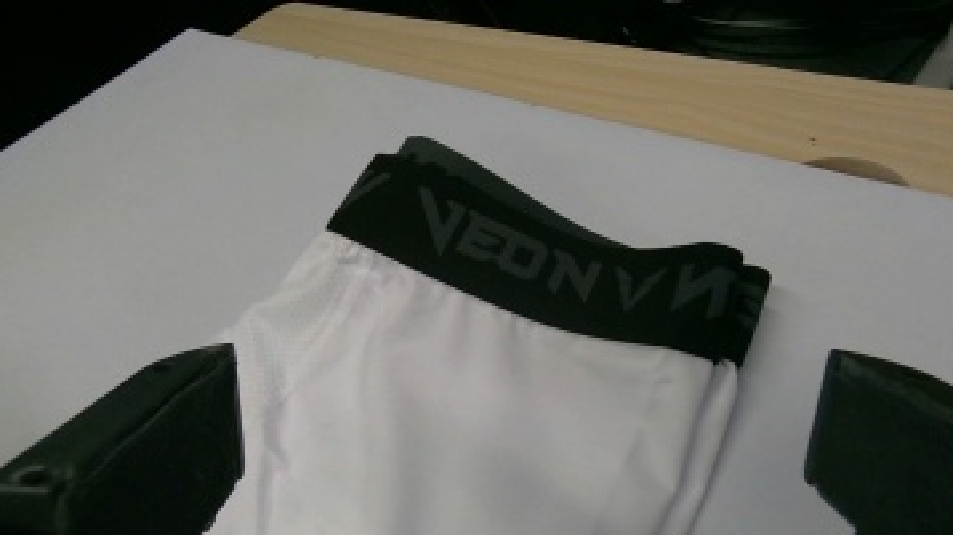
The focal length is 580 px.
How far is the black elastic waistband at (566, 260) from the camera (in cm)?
20.0
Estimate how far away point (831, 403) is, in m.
0.08
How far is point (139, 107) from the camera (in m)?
0.45
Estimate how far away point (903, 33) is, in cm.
127.5
